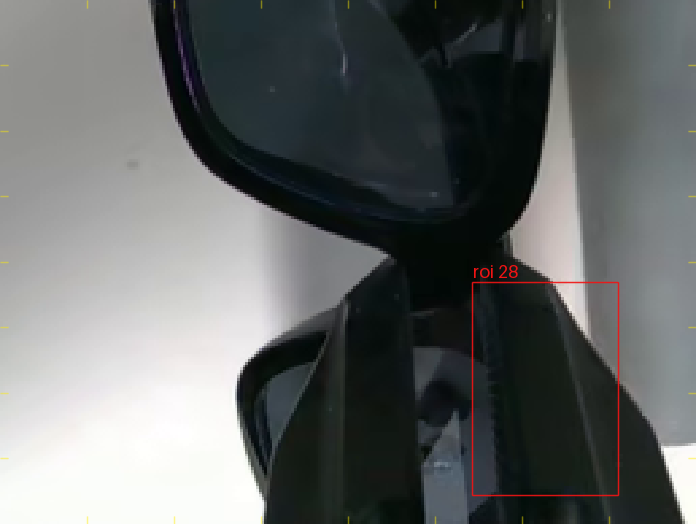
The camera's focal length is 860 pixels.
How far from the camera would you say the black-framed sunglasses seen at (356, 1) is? 4.7 inches
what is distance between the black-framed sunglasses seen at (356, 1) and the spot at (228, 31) 0.8 inches
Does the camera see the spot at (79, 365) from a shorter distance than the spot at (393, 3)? Nope
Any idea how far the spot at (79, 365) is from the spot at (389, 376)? 4.0 inches
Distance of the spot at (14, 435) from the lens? 7.2 inches
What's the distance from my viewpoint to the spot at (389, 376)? 4.0 inches
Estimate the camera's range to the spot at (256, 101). 4.9 inches
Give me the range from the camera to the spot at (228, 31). 4.8 inches
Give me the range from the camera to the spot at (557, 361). 4.0 inches
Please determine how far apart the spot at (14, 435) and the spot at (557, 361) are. 5.0 inches
